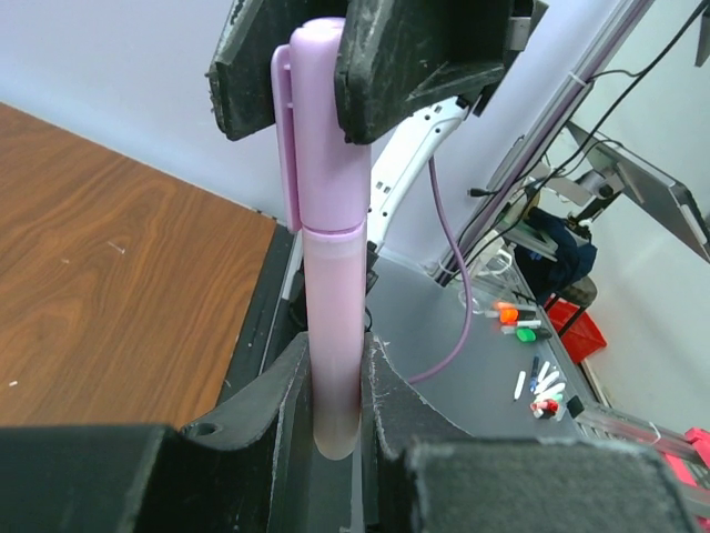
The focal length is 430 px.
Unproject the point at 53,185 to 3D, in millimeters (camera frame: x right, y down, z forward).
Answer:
(-403, -110, 559)

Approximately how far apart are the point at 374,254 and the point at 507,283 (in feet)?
1.897

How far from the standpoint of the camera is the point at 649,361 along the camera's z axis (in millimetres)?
2275

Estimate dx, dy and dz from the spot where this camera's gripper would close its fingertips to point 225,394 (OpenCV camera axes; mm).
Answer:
(-132, 104, 295)

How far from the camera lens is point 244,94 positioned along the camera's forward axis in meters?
0.084

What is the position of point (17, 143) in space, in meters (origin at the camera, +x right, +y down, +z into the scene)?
(-0.475, -0.174, 0.589)

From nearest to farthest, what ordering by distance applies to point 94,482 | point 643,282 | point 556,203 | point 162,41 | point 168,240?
1. point 94,482
2. point 168,240
3. point 162,41
4. point 556,203
5. point 643,282

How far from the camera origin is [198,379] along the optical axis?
44.1 centimetres

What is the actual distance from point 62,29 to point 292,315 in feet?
1.863

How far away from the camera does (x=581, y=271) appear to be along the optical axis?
134.2 cm

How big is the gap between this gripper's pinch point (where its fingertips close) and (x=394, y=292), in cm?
60.1

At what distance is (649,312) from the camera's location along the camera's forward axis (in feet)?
7.815

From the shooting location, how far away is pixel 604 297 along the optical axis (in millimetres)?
2732

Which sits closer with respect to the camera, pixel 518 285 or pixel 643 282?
pixel 518 285

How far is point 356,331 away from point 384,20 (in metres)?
0.072

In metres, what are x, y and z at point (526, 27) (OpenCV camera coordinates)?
(0.047, -0.069, 0.122)

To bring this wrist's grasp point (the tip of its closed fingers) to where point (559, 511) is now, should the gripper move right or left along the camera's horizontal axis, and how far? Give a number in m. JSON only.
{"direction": "right", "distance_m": 0.022}

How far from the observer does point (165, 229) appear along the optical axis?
600 mm

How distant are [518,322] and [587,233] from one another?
672 mm

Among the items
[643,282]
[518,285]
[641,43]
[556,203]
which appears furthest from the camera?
[643,282]

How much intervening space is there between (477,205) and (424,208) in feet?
0.318

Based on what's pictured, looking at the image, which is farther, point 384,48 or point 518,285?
point 518,285

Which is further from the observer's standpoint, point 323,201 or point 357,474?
point 357,474

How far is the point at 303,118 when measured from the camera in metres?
0.084

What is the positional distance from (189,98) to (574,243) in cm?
111.7

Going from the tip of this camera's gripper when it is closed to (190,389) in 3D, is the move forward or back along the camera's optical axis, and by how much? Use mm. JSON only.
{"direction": "forward", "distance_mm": 279}

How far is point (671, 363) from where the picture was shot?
2159mm
